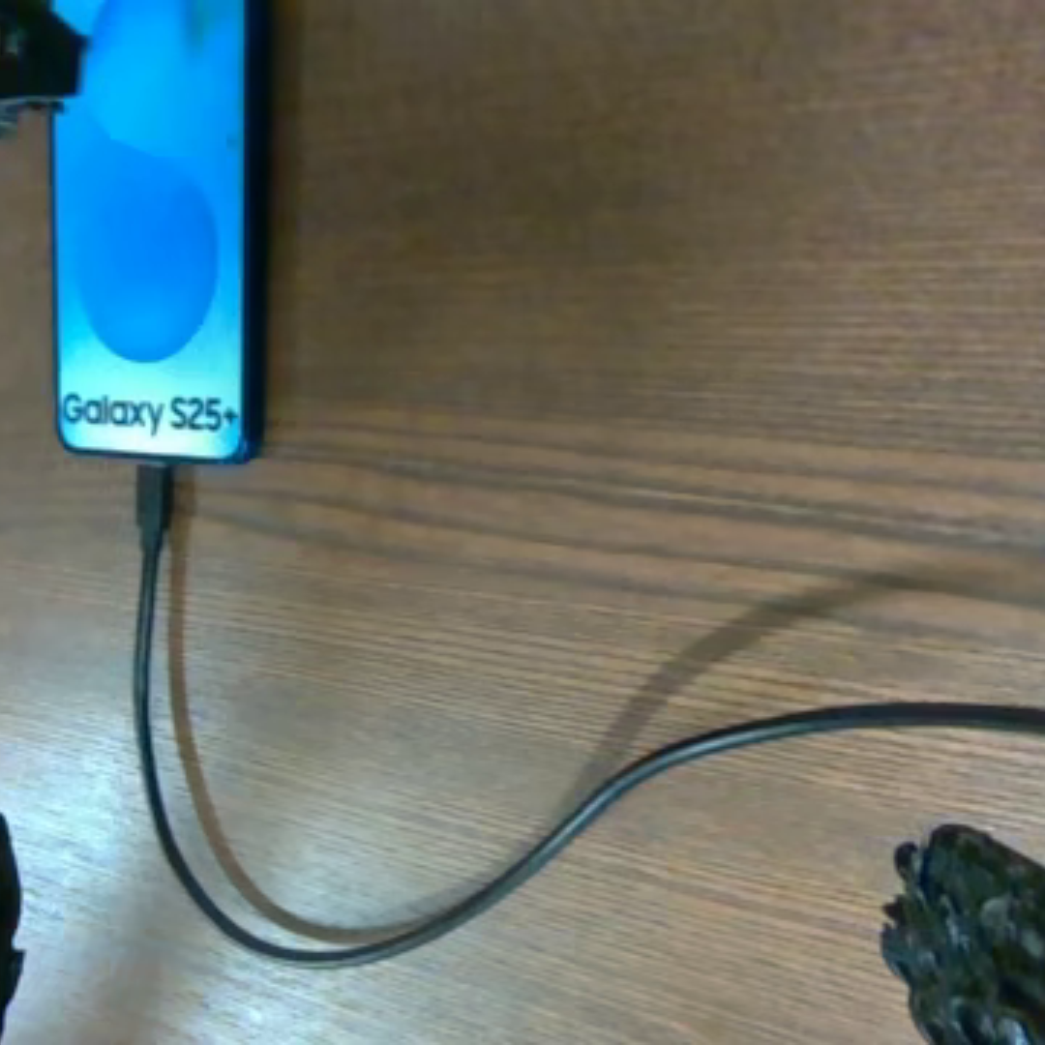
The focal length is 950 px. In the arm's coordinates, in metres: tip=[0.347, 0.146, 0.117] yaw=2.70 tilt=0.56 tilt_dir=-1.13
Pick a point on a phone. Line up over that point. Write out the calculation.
Phone: at (164, 129)
Spot straight below the gripper: (724, 635)
Offset right in the picture ≈ -0.150 m
Offset up in the picture ≈ 0.126 m
Picture right, in the arm's axes = (cos(yaw), sin(yaw)) = (cos(2.70), sin(2.70)) = (-0.904, 0.427)
Picture up, in the arm's axes = (-sin(yaw), cos(yaw)) = (-0.427, -0.904)
Move = offset right × picture right + offset up × picture up = -0.150 × (-0.904, 0.427) + 0.126 × (-0.427, -0.904) = (0.082, -0.178) m
Target = tip + move = (0.347, 0.146) + (0.082, -0.178) = (0.429, -0.032) m
Length of the move = √(0.082² + (-0.178)²) = 0.196 m
Lined up before moving (within 0.02 m)? 0.196 ≥ 0.02, so no
